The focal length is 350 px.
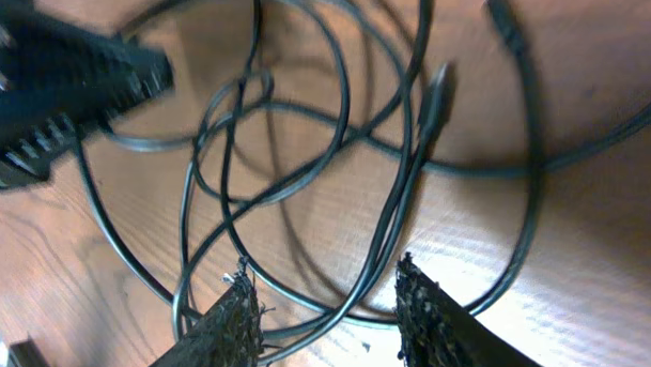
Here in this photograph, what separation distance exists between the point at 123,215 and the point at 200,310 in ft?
0.457

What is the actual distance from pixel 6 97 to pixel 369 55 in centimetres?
15.7

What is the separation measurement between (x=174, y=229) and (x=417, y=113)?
0.208 m

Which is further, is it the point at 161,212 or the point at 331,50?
the point at 161,212

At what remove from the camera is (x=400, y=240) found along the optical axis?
164 millimetres

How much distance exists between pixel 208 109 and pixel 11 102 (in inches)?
5.12

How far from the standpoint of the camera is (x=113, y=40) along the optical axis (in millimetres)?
152

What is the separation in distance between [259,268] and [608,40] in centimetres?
19.6

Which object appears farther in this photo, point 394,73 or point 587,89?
point 394,73

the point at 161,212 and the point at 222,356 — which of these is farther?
the point at 161,212

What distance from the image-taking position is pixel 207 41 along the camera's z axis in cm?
25.7

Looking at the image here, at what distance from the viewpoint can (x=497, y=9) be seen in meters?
0.143

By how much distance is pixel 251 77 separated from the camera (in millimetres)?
227

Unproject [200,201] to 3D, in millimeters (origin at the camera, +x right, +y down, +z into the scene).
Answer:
(-93, 13, 254)

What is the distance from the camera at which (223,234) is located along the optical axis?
23.7 cm

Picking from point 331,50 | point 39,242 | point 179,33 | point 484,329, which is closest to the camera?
point 484,329

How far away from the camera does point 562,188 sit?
0.128 m

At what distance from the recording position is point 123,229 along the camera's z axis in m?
0.323

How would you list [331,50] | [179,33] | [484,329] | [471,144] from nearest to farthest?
[484,329], [471,144], [331,50], [179,33]

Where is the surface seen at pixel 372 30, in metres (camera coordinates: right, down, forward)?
(0.024, -0.078, 0.176)

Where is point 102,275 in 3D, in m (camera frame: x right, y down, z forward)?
(-0.227, 0.094, 0.345)

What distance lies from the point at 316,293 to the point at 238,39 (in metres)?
0.175

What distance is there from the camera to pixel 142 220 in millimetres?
302
